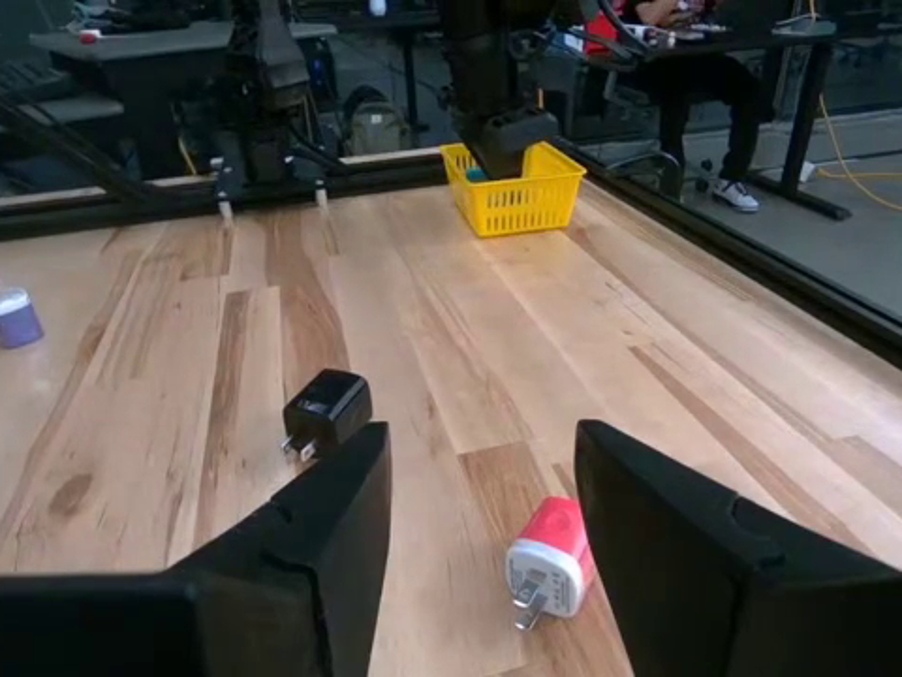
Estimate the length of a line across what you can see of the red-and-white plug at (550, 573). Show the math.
Real size ≈ 3.9 cm
Opposite edges: (535, 511), (561, 617)
Apparent size = √((561 − 535)² + (617 − 511)²) = 109 px
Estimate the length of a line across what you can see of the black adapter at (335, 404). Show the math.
Real size ≈ 5.4 cm
Opposite edges: (288, 448), (363, 379)
Apparent size = √((363 − 288)² + (448 − 379)²) = 102 px
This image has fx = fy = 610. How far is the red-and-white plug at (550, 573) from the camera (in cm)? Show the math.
Distance from the camera = focal length × real size / apparent size = 610 × 3.9 / 109 = 21.8 cm
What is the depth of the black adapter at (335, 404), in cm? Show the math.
Distance from the camera = focal length × real size / apparent size = 610 × 5.4 / 102 = 32.3 cm
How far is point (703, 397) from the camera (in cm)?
35.3
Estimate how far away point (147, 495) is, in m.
0.312
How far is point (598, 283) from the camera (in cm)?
49.7
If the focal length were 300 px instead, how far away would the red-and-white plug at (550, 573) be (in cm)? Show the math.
Distance from the camera = focal length × real size / apparent size = 300 × 3.9 / 109 = 10.7 cm
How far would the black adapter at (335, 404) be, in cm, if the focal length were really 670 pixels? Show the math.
Distance from the camera = focal length × real size / apparent size = 670 × 5.4 / 102 = 35.5 cm
